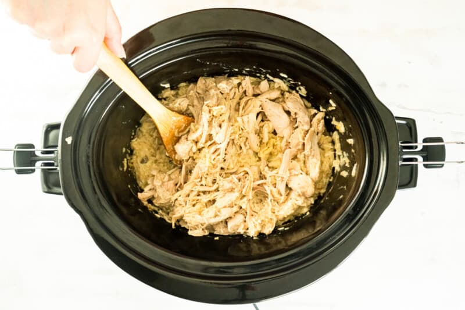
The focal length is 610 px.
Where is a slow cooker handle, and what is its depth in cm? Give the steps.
Location: (414, 153)
Endpoints: (414, 120), (416, 185)
Apparent size = √((416 - 414)² + (185 - 120)²) = 65 px
True size ≈ 6.6 cm
Depth = focal length × true size / apparent size = 610 × 6.6 / 65 = 61.9 cm
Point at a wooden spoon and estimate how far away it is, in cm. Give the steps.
Location: (145, 100)
Endpoints: (100, 51), (178, 163)
Apparent size = √((178 - 100)² + (163 - 51)²) = 136 px
True size ≈ 13.7 cm
Depth = focal length × true size / apparent size = 610 × 13.7 / 136 = 61.4 cm
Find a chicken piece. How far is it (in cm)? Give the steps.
Location: (312, 155)
Endpoints: (310, 129), (314, 181)
Apparent size = √((314 - 310)² + (181 - 129)²) = 52 px
True size ≈ 5.7 cm
Depth = focal length × true size / apparent size = 610 × 5.7 / 52 = 66.9 cm
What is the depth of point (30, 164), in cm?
63.0
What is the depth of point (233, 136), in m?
0.662
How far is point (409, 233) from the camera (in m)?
0.737
